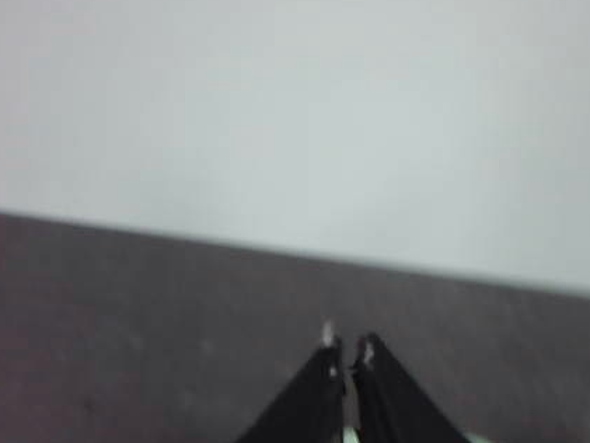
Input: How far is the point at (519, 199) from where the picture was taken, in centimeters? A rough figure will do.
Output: Approx. 82 centimeters.
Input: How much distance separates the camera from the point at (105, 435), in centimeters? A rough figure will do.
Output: Approx. 51 centimeters.
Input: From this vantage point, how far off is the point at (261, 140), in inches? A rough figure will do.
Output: Approx. 29 inches.
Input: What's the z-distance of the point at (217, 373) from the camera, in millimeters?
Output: Approx. 597 millimeters.
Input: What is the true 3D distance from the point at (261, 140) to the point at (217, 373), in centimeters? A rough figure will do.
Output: Approx. 27 centimeters.
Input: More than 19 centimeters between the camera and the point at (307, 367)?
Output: Nope.
